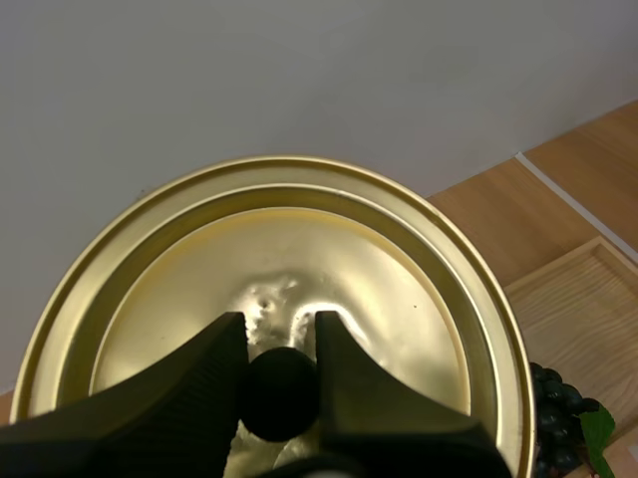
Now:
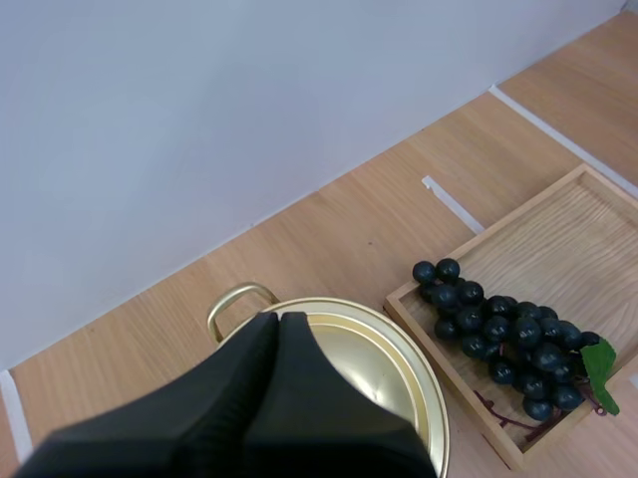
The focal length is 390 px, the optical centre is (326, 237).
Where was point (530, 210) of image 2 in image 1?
[545, 275]
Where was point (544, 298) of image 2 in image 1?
[551, 360]
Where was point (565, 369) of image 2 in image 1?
[564, 432]
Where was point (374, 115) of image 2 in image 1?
[407, 174]
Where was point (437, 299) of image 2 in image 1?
hidden
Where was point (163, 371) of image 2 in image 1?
hidden
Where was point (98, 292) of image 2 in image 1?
hidden
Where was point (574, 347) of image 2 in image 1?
[575, 411]
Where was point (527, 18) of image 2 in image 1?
[555, 98]
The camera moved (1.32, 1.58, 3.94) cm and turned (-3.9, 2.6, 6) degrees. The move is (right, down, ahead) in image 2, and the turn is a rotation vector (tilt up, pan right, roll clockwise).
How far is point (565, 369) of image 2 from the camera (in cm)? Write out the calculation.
In image 1: (564, 432)
Lens distortion: small
Without the rotation = (564, 432) rotated by (3.9, -2.6, -6) degrees = (551, 372)
Disparity in x = 551 - 565 = -14 px
Pixels from centre = 551 - 326 = 225 px
Depth = (focal length · move right - pixels from centre · move ahead) / disparity = (390 · 1.32 - 225 · 3.94) / (-14) = (514.8 - 886.5) / (-14) = -371.7 / (-14) = 26.6 cm
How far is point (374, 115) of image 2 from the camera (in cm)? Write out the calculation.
In image 1: (407, 174)
Lens distortion: small
Without the rotation = (407, 174) rotated by (3.9, -2.6, -6) degrees = (381, 140)
Disparity in y = 140 - 115 = 25 px
Pixels from centre = 140 - 237 = -97 px
Depth = (focal length · move down - pixels from centre · move ahead) / disparity = (390 · 1.58 - (-97) · 3.94) / 25 = (616.2 - (-382.18)) / 25 = 998.38 / 25 = 39.9 cm
